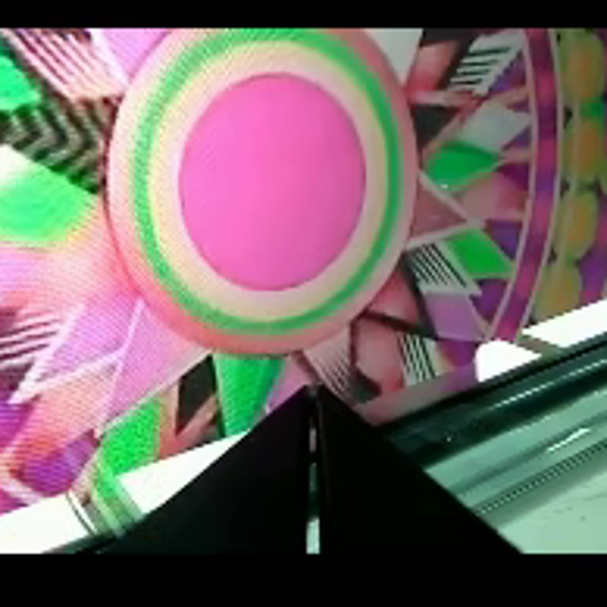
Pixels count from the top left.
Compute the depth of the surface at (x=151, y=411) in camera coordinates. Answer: 24.3cm
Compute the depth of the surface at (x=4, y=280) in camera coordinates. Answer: 20.7cm
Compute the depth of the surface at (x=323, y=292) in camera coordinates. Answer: 26.9cm
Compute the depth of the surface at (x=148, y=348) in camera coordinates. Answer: 23.6cm
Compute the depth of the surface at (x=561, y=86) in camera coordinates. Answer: 31.0cm
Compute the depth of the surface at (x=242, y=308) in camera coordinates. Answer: 25.2cm
